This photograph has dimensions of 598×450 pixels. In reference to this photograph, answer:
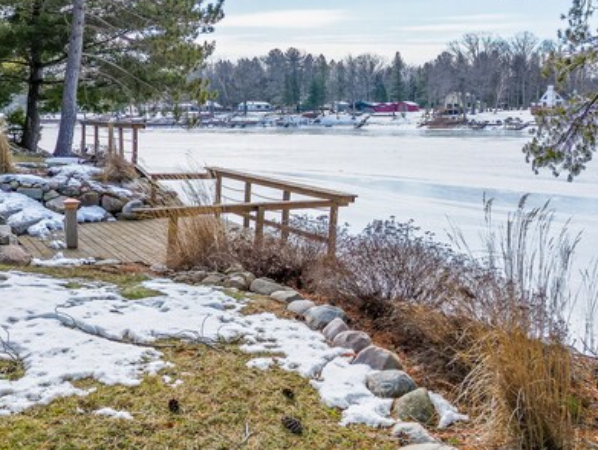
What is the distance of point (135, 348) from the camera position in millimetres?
3160

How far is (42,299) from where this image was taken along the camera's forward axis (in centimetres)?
380

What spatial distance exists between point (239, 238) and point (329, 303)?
1.52 meters

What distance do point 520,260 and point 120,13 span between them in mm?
13128

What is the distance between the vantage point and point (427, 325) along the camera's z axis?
3.43 meters

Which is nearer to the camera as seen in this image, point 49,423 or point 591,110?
point 49,423

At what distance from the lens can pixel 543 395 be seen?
2133 millimetres

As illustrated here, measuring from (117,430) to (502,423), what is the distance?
1421 millimetres

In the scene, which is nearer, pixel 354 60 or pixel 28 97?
pixel 28 97

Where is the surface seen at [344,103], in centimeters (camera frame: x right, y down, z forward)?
(531, -1399, 6766)

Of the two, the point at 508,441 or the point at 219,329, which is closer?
the point at 508,441

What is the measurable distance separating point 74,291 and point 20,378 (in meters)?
1.42

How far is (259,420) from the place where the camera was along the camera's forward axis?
245cm

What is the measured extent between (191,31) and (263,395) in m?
11.7

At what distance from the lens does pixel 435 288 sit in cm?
387

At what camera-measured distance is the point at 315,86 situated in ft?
194

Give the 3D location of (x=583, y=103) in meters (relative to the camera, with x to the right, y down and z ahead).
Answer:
(1.91, -0.81, 3.81)

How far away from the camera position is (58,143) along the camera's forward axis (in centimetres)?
1388

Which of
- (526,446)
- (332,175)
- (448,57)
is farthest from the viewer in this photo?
(448,57)

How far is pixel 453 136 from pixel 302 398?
28.4 metres

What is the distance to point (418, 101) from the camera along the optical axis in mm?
64783

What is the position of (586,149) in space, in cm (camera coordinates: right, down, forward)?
(191, -50, 378)

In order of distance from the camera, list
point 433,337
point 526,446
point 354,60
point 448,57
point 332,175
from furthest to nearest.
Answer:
point 354,60 > point 448,57 > point 332,175 > point 433,337 > point 526,446
